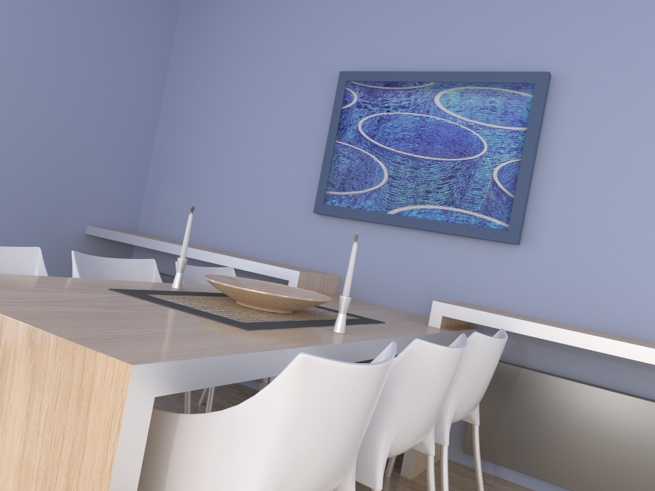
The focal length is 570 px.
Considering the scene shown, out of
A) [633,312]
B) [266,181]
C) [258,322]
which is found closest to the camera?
[258,322]

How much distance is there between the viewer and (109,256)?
420 centimetres

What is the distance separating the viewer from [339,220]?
352 cm

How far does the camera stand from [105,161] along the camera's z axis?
405 cm

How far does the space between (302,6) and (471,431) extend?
2871 millimetres

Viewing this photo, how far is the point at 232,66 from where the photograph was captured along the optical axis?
13.4ft

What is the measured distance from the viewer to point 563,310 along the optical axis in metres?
2.83

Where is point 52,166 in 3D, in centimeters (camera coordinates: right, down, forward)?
(-180, -52, 371)

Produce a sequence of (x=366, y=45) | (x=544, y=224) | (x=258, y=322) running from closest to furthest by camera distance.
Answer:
(x=258, y=322)
(x=544, y=224)
(x=366, y=45)

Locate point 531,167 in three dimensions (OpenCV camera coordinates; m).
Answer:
(1.04, -0.40, 2.91)

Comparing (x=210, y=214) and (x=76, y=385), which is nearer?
(x=76, y=385)

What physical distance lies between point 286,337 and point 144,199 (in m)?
3.14

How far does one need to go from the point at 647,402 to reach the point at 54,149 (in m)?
3.67

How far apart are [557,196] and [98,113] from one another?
303 centimetres

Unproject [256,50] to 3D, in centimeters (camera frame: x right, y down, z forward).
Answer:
(-50, -137, 398)

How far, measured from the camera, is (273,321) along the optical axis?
1.84 m

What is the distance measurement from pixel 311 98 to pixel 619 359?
92.4 inches

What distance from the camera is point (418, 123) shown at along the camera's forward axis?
128 inches

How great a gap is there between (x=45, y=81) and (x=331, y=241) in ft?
6.80

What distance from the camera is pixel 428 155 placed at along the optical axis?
320cm

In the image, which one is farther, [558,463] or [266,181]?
[266,181]

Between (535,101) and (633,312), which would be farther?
(535,101)

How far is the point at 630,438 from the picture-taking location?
2.57 m
